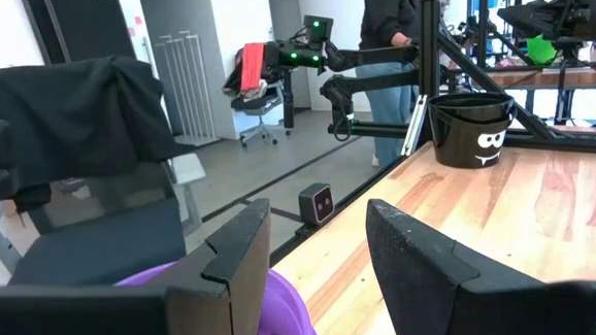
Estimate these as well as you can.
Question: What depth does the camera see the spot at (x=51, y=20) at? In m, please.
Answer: 2.65 meters

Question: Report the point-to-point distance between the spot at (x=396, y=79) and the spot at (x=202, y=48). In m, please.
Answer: 3.65 meters

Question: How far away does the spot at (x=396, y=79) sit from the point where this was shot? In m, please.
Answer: 0.83 meters

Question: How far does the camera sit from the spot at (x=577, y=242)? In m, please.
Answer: 0.38 meters

